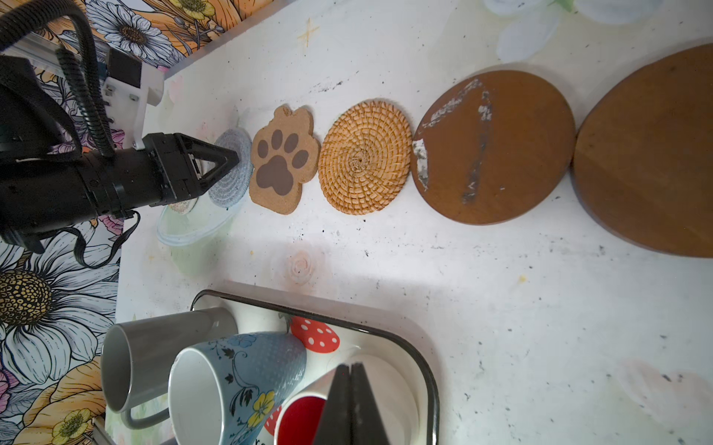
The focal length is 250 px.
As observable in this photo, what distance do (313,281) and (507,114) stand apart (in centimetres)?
22.4

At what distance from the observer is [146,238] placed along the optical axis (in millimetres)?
500

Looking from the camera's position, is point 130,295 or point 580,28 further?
point 130,295

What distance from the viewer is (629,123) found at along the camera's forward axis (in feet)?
0.489

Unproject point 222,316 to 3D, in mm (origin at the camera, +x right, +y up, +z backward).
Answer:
(-170, -101, -335)

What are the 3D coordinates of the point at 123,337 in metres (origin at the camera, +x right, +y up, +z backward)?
(-0.239, -0.100, -0.263)

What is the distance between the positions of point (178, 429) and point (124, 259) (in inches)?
19.98

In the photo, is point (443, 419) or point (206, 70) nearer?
point (443, 419)

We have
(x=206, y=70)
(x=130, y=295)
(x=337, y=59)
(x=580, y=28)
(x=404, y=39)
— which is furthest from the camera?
(x=130, y=295)

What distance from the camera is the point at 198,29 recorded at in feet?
1.434

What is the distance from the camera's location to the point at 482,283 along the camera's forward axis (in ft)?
0.634

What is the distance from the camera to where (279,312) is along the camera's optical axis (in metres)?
0.294

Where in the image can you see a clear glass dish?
(193, 227)

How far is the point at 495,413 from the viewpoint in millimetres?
183

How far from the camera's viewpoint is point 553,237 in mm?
173

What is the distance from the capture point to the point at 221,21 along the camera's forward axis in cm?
41.7

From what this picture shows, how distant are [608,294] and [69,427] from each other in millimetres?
946

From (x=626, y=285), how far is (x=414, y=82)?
0.211m
